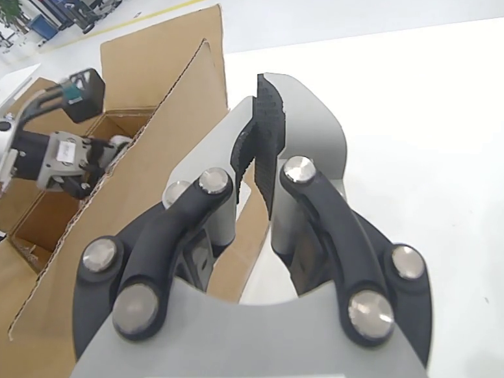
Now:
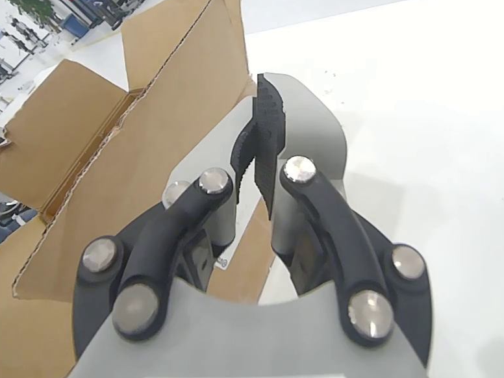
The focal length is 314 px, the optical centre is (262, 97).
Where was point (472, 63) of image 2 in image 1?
[428, 101]
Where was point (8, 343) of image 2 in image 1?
out of view
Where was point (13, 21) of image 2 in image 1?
out of view
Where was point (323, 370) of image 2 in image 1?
on the gripper
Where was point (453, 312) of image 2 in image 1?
hidden
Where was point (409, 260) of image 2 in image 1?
on the gripper
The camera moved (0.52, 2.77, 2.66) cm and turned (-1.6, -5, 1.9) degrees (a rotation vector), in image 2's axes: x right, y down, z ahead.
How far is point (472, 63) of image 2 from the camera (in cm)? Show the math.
Same point in image 1: (428, 101)
Lens distortion: too large to triangulate
Depth ≈ 36.6 cm
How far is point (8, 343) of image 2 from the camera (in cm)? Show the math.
Same point in image 1: out of view, so can't triangulate
Depth ≈ 24.8 cm
